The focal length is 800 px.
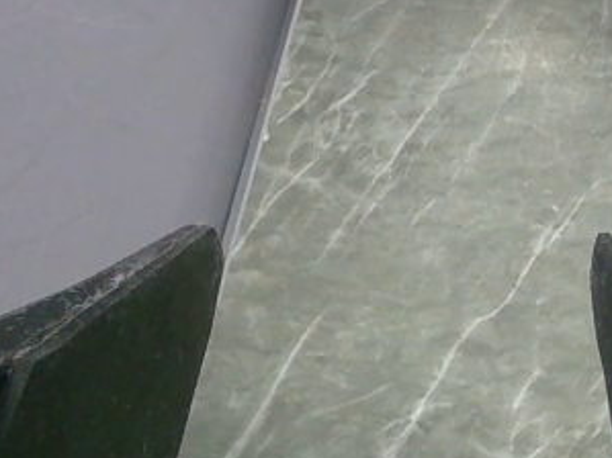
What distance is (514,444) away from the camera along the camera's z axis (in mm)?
439

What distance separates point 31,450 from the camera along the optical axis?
0.278 ft

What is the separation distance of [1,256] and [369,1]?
264 mm

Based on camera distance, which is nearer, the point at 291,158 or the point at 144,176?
the point at 144,176

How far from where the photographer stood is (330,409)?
477 millimetres

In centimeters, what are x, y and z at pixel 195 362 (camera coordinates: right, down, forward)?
(-1.8, 2.2, 14.1)

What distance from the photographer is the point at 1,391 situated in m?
0.080

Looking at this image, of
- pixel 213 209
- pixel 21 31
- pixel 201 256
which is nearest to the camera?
pixel 201 256

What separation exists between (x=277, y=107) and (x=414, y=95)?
89 millimetres

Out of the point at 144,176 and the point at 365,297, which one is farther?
the point at 365,297

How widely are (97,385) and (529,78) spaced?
0.405 metres

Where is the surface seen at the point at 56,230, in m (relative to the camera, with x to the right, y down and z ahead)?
(-0.113, -0.001, 0.392)

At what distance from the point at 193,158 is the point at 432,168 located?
14.1cm

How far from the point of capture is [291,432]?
484 mm

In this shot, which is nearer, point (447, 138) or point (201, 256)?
point (201, 256)

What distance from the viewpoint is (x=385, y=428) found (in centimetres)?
46.5

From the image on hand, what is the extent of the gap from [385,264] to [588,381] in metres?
0.132

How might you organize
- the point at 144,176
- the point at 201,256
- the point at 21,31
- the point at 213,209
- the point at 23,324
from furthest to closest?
1. the point at 213,209
2. the point at 144,176
3. the point at 21,31
4. the point at 201,256
5. the point at 23,324

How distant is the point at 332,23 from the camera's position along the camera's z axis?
505mm

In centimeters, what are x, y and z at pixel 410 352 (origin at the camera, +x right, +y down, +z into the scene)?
(6.0, 7.0, 46.5)

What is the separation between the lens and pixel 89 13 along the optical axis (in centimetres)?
37.1

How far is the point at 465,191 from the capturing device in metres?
0.464

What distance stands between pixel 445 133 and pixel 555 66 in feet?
0.253
